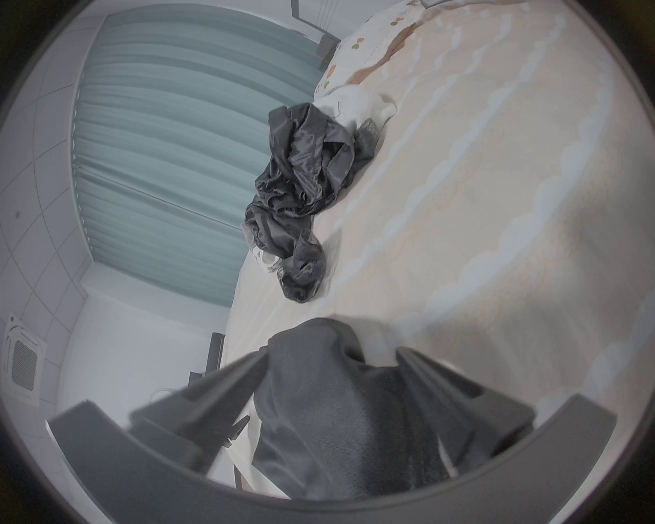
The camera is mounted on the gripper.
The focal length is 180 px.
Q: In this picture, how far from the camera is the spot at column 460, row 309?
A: Approx. 7.8 centimeters.
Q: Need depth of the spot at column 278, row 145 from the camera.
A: Approx. 22.2 centimeters.
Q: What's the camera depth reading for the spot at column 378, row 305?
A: Approx. 13.0 centimeters.
